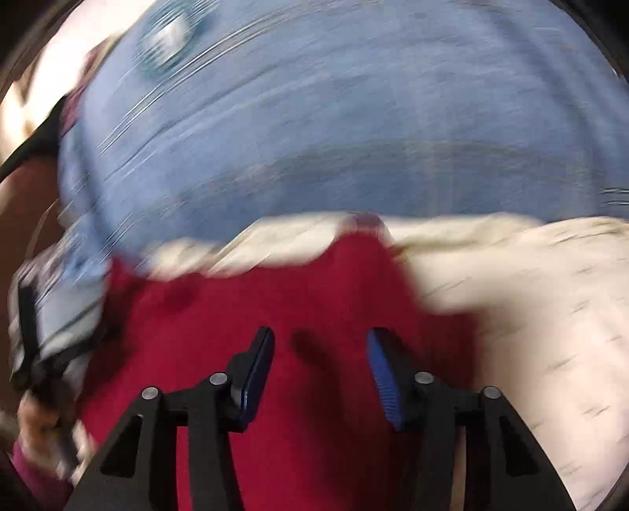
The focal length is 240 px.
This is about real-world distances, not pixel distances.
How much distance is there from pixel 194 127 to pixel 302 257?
6.85 inches

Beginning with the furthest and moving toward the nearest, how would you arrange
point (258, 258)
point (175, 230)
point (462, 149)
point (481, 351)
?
point (175, 230) → point (258, 258) → point (462, 149) → point (481, 351)

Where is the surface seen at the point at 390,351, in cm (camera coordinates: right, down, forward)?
(2.9, 3.4, 9.2)

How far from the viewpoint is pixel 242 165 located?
199 mm

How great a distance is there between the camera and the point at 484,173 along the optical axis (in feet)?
0.474

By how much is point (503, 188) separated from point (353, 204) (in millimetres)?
130

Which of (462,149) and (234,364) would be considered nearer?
(234,364)

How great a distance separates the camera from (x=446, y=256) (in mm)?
173

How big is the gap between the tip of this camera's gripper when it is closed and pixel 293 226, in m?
0.118

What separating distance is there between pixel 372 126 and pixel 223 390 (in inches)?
7.24

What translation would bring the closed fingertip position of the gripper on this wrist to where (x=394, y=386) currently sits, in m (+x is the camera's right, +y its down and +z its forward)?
(0.025, 0.005, -0.055)

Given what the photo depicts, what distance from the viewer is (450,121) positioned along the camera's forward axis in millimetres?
133

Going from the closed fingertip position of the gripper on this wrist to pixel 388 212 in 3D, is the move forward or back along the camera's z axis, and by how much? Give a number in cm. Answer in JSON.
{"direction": "forward", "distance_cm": 6.1}

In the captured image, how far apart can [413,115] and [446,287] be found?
12.9cm

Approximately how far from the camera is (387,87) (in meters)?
0.135

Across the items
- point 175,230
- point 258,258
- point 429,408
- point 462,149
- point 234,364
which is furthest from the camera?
point 175,230

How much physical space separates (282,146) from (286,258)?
0.099 metres

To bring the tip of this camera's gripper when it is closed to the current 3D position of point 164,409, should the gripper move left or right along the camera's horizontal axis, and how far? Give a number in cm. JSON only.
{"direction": "left", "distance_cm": 5.3}

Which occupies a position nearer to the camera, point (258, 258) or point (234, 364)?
point (234, 364)

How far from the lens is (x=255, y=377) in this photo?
0.082 m

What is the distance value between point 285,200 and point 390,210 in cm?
9.1

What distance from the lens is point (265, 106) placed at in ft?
0.546

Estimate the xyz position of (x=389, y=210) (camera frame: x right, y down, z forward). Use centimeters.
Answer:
(5.8, -4.8, 18.9)

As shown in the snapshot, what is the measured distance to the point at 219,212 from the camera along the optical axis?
0.233m

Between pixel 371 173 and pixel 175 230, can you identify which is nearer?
pixel 371 173

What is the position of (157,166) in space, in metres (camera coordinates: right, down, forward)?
(-0.192, -0.121, 0.222)

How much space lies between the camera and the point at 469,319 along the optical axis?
13.6 centimetres
